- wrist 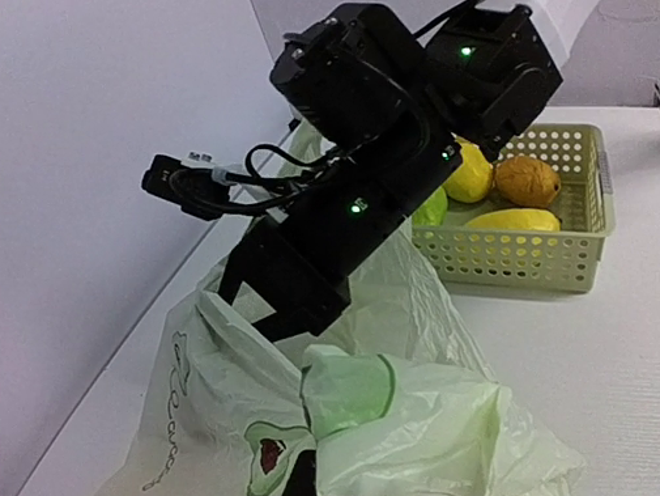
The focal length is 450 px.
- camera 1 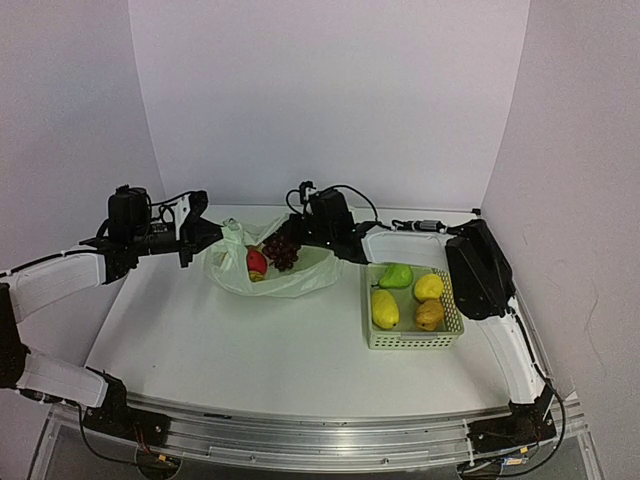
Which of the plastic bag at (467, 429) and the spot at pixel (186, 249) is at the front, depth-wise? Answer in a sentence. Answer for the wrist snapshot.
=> The plastic bag at (467, 429) is nearer the lens.
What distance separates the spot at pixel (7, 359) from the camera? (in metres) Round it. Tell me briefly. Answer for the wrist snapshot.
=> About 0.41m from the camera.
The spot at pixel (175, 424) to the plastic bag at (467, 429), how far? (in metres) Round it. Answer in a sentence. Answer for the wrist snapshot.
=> They're about 0.39m apart.
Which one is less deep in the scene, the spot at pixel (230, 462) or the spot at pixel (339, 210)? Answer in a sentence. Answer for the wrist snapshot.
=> Pretty sure it's the spot at pixel (339, 210).
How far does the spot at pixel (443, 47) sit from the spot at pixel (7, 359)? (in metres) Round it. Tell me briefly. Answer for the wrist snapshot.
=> Roughly 0.53m in a straight line.
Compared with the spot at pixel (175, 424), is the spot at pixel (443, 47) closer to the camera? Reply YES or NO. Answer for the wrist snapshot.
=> YES
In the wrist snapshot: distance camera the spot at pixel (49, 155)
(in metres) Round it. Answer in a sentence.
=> The depth is 0.46m.
